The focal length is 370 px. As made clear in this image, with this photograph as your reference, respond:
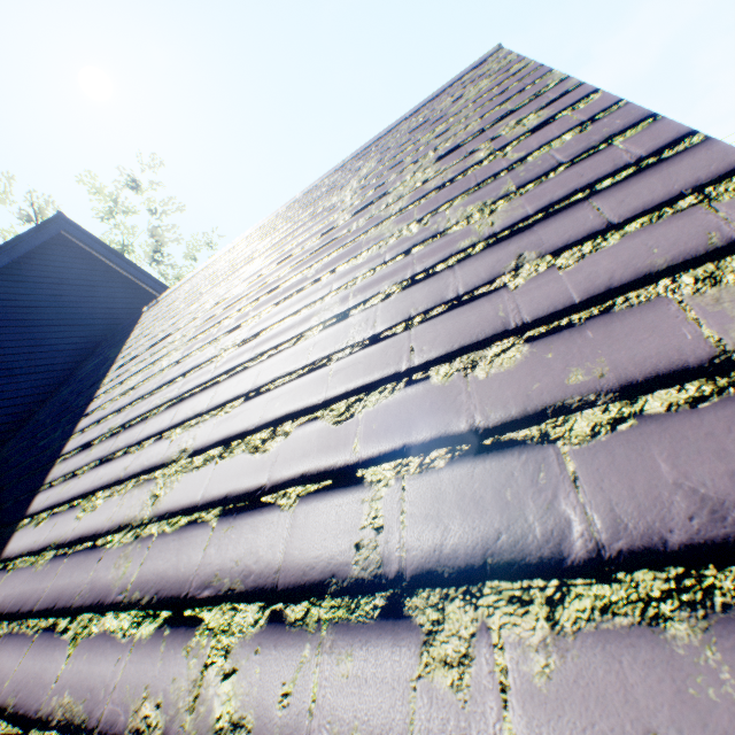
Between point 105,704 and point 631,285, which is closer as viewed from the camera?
point 631,285

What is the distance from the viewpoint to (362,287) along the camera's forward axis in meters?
2.15

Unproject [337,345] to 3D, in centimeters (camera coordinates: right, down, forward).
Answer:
(-15, -11, 185)

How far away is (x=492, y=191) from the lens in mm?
2004

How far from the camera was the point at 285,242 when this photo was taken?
4324mm

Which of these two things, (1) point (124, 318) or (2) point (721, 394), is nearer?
(2) point (721, 394)

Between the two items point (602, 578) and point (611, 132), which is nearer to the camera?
point (602, 578)

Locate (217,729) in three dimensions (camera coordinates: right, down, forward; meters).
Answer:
(-0.36, 0.87, 0.88)

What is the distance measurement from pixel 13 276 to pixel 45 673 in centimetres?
1037

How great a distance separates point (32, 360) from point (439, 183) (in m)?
9.83

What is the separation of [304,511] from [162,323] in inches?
216

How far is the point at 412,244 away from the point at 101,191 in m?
25.8

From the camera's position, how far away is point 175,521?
63.9 inches

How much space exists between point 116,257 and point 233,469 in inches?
447

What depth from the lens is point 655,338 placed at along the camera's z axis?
2.97 ft

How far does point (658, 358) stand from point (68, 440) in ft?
16.7

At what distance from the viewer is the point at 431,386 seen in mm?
1253

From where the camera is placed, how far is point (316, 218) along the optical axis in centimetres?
422

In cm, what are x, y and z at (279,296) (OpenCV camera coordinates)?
(-72, -58, 299)

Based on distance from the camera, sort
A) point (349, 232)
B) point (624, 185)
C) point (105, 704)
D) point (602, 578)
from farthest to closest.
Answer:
point (349, 232)
point (624, 185)
point (105, 704)
point (602, 578)

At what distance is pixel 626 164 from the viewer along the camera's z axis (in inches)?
57.2

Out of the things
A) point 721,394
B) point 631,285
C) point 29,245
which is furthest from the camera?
point 29,245

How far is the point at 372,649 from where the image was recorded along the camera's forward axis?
80 centimetres
